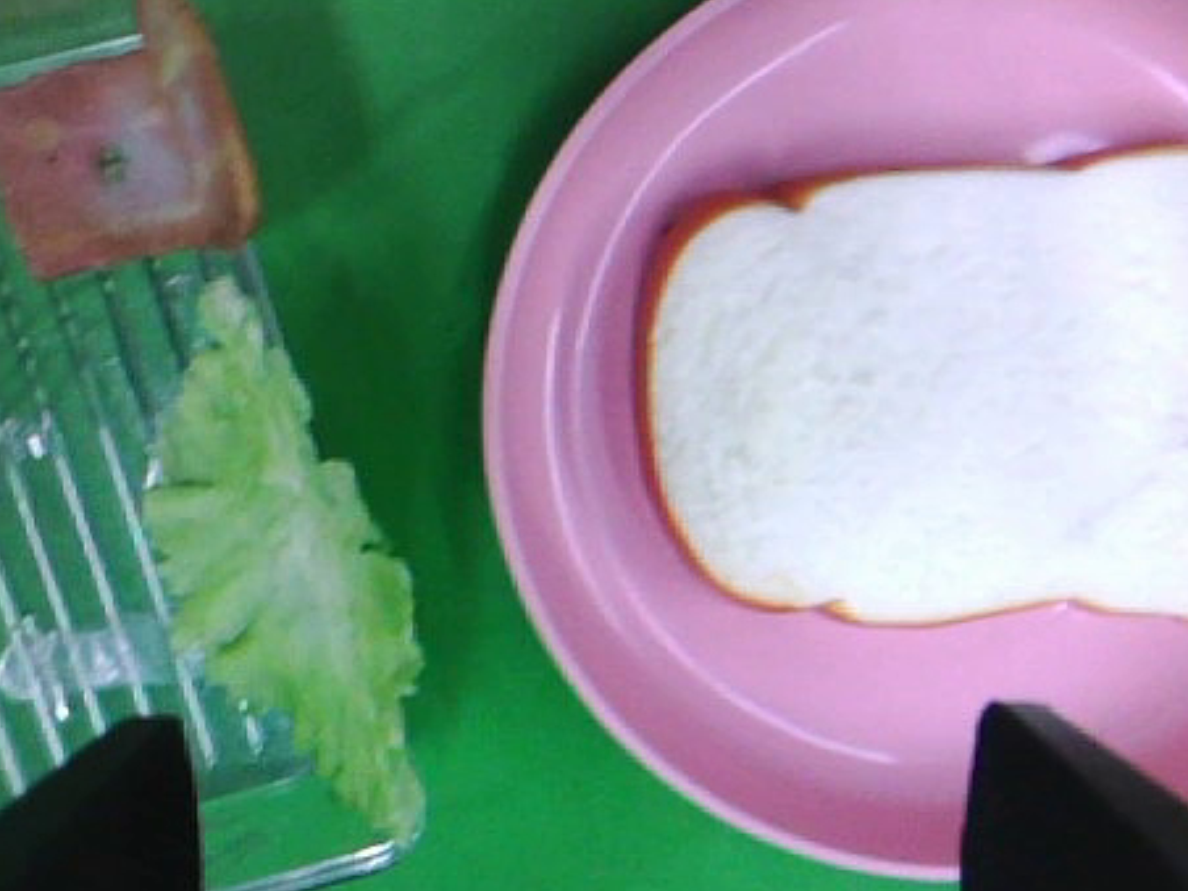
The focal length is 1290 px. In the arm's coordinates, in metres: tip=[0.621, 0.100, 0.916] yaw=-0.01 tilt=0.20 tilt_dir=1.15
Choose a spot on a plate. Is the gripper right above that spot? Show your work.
Plate: pixel (561, 413)
Where the gripper would land: (507, 483)
Offset right in the image ≈ 0.013 m
Offset up in the image ≈ 0.011 m
Image right, in the arm's axes = (cos(yaw), sin(yaw)) = (cos(-0.01), sin(-0.01)) = (1.000, -0.010)
Image up, in the arm's axes = (-sin(yaw), cos(yaw)) = (0.010, 1.000)
Move = offset right · image right + offset up · image up = 0.013 · (1.000, -0.010) + 0.011 · (0.010, 1.000) = (0.013, 0.011) m
Goal = tip + move = (0.621, 0.100) + (0.013, 0.011) = (0.634, 0.111) m
Length of the move = √(0.013² + 0.011²) = 0.017 m
Lined up (within 0.02 m)? 0.017 < 0.02, so yes
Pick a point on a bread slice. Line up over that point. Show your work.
Bread slice: pixel (952, 390)
Where the gripper would land: (507, 483)
Offset right in the image ≈ 0.095 m
Offset up in the image ≈ 0.020 m
Image right, in the arm's axes = (cos(yaw), sin(yaw)) = (cos(-0.01), sin(-0.01)) = (1.000, -0.010)
Image up, in the arm's axes = (-sin(yaw), cos(yaw)) = (0.010, 1.000)
Move = offset right · image right + offset up · image up = 0.095 · (1.000, -0.010) + 0.020 · (0.010, 1.000) = (0.095, 0.019) m
Goal = tip + move = (0.621, 0.100) + (0.095, 0.019) = (0.716, 0.119) m
Length of the move = √(0.095² + 0.019²) = 0.097 m
Lined up before moving (within 0.02 m)? 0.097 ≥ 0.02, so no
